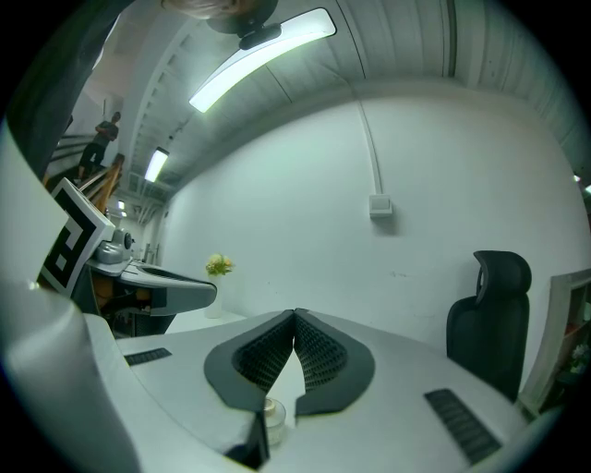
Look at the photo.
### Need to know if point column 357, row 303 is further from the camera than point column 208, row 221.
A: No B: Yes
A

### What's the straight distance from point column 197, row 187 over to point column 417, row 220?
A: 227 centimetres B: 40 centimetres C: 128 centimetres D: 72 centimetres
A

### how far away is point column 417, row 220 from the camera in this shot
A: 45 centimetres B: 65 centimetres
A

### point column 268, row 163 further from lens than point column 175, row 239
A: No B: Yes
A

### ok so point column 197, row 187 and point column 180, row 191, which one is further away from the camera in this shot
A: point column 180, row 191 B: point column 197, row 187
A

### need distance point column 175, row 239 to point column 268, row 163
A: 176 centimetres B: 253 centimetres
A

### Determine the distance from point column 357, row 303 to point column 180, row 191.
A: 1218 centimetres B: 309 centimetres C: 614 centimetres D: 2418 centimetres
B

